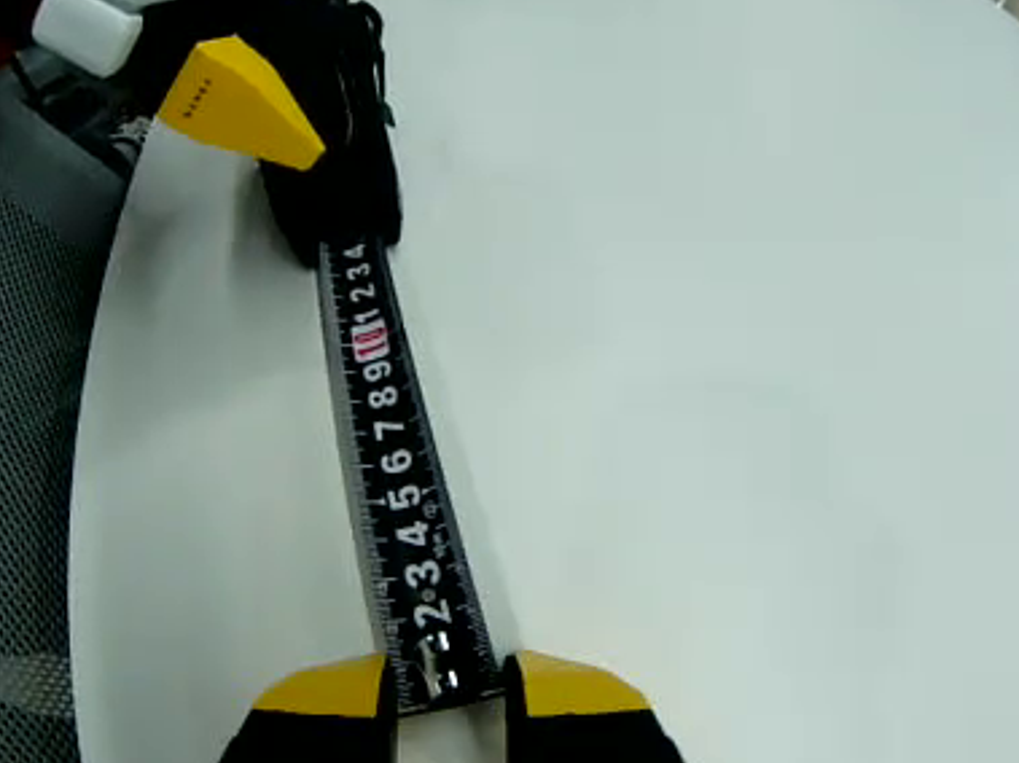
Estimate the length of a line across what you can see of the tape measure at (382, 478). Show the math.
True size ~ 2.5 cm
Edge pixels: (347, 488), (440, 462)
Apparent size = sqrt((440 - 347)**2 + (488 - 462)**2) = 97 px
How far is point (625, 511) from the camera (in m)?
0.143
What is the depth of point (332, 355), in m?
0.169
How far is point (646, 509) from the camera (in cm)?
14.3
